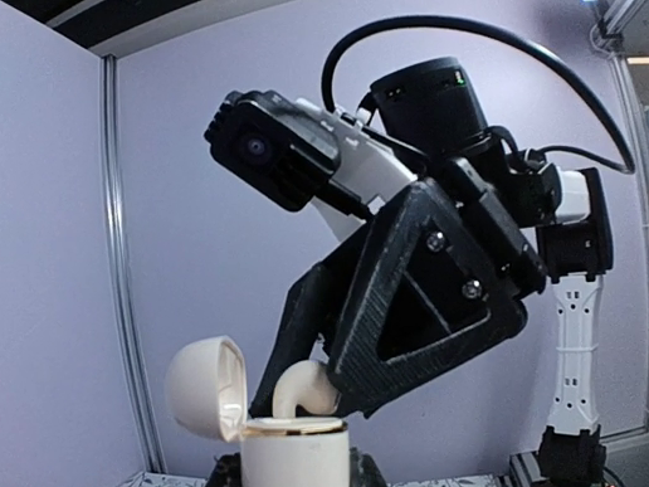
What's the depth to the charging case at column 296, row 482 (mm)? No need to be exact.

68 millimetres

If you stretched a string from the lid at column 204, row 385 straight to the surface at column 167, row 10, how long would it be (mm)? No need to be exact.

2466 millimetres

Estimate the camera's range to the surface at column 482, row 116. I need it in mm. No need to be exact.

239 millimetres

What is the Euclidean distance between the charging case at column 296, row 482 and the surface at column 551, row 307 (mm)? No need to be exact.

712 millimetres

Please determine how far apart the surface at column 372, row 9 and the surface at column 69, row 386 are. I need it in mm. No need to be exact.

894 millimetres

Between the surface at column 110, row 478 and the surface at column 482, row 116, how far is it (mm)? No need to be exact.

861 millimetres

